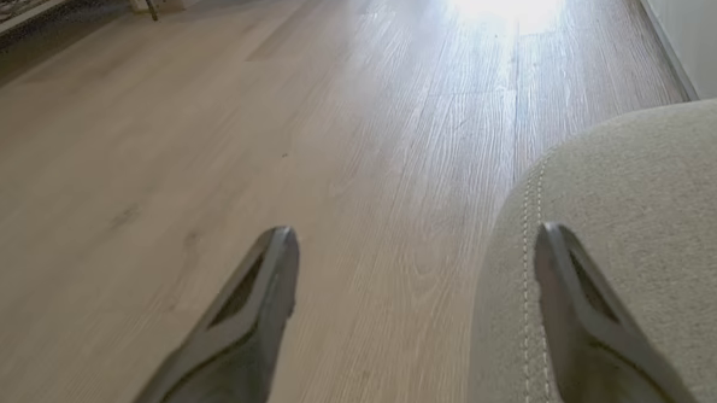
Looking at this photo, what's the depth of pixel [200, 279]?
85.3 centimeters.
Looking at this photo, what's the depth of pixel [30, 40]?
220.1 centimeters.
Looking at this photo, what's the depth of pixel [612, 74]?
107.2 centimeters.
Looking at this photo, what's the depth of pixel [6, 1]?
184.1 centimeters.
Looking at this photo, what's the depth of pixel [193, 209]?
100.3 centimeters.
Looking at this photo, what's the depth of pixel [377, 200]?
90.8 centimeters.
